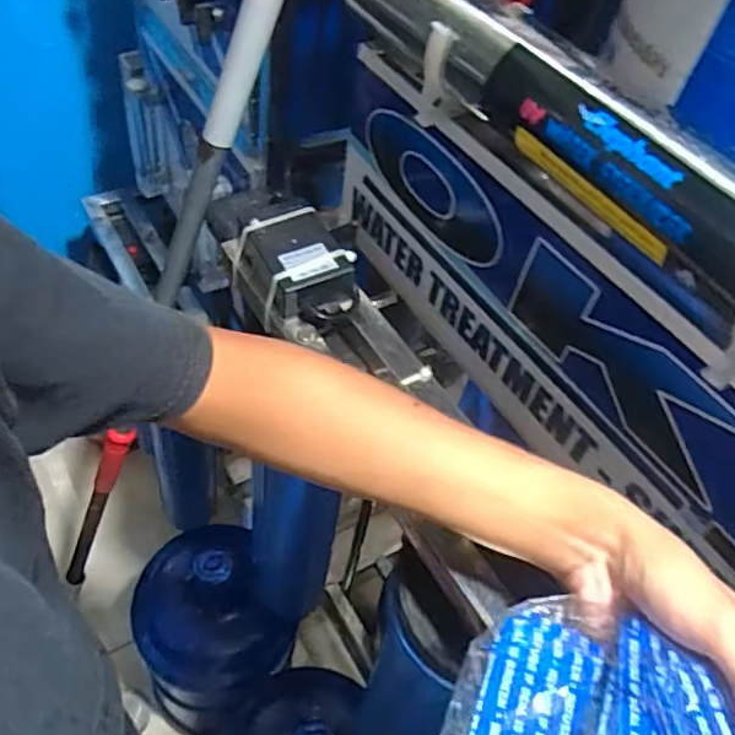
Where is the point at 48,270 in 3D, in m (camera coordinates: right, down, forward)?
(-0.142, -0.043, 0.300)

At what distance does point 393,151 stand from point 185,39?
39.9 centimetres

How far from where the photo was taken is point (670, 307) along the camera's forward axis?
0.36m

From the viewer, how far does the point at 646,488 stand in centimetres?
43.0

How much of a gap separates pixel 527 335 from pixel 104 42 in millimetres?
800

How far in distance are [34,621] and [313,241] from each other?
1.044 feet

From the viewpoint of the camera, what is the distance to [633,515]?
35.8cm

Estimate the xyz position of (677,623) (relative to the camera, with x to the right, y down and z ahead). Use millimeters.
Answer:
(140, 115, 328)

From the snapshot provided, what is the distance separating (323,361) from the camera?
1.298 ft

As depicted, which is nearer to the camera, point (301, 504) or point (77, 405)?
point (77, 405)

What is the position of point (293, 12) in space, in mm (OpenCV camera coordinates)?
(-89, -427, 812)

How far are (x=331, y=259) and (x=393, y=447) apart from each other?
20.0 centimetres

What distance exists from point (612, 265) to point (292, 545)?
0.76 m

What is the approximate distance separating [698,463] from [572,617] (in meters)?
0.11

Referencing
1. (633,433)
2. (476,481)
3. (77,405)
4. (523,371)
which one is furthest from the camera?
(523,371)

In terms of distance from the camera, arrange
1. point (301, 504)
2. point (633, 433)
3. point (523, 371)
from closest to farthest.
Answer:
point (633, 433), point (523, 371), point (301, 504)

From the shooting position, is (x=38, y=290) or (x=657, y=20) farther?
(x=657, y=20)

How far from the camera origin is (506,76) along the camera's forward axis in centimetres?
39.6

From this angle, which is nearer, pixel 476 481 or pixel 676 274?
pixel 676 274

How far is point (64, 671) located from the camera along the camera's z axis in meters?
0.40

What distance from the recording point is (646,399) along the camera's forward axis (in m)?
0.41

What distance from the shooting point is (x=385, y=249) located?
58.7 centimetres

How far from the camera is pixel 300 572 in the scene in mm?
1009
